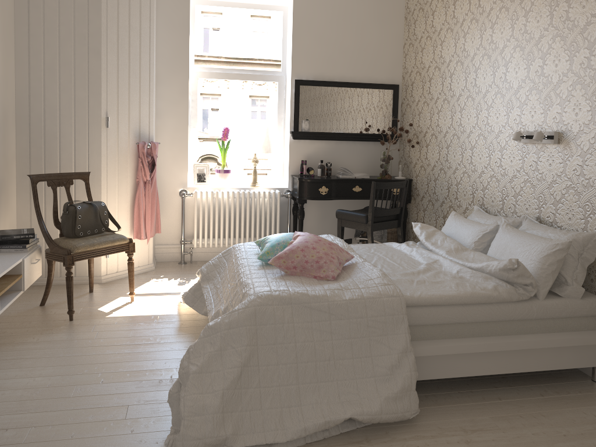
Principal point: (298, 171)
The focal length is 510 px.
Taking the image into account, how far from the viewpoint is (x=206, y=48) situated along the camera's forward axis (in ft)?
16.4

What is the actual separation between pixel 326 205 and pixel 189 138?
4.87ft

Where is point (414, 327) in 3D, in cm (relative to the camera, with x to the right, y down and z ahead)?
(54, 72, 237)

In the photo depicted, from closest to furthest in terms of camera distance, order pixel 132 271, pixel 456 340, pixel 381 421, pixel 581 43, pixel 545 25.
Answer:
pixel 381 421 → pixel 456 340 → pixel 581 43 → pixel 545 25 → pixel 132 271

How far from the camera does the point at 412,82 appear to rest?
488 centimetres

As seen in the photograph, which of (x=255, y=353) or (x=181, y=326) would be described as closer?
(x=255, y=353)

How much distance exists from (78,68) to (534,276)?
340cm

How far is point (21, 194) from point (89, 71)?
106 cm

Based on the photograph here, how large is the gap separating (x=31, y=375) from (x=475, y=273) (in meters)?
2.27

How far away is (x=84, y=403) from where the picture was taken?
226cm

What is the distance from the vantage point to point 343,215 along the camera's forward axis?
428 centimetres

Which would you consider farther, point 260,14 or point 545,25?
point 260,14

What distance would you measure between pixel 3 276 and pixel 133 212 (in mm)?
1385

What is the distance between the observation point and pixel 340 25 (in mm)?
4951

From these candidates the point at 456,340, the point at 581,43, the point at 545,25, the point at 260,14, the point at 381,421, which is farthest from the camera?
the point at 260,14

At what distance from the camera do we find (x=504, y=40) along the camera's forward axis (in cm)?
345

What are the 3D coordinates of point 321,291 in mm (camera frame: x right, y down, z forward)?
(106, 536, 2301)

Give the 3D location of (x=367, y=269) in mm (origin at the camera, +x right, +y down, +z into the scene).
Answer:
(354, 496, 2616)

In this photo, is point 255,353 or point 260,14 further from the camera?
point 260,14

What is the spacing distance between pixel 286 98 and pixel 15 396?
3.49m

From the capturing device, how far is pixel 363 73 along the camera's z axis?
16.5 feet

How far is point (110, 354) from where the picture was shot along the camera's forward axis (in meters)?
2.76

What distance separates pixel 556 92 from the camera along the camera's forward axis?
116 inches
